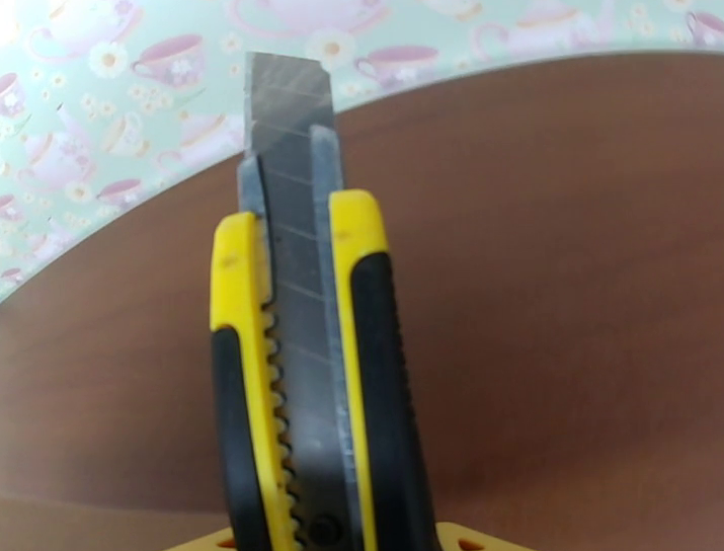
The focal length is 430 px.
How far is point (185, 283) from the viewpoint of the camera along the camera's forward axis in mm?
295

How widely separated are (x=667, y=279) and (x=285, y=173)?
0.637ft

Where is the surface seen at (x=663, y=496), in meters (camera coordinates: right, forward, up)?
(0.134, 0.129, -0.092)

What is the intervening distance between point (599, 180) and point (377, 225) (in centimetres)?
20.0

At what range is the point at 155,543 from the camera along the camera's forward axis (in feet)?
0.688

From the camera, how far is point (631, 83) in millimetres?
229

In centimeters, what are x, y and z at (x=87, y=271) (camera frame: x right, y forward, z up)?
(-28.5, 37.5, 1.1)

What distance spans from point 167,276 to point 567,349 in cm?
28.1

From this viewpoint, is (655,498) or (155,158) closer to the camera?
(655,498)

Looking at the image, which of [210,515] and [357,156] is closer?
[210,515]

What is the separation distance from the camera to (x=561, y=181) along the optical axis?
0.218 metres

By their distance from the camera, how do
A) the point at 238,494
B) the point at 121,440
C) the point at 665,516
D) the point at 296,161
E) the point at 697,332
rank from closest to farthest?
the point at 238,494 → the point at 296,161 → the point at 665,516 → the point at 697,332 → the point at 121,440

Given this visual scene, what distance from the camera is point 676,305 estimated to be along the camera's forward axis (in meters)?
0.164

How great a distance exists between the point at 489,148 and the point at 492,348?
126mm

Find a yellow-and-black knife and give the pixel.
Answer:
[302, 366]

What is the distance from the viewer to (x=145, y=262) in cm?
32.9

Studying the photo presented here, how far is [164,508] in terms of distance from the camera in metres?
0.219

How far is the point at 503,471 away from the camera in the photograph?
16.5 cm
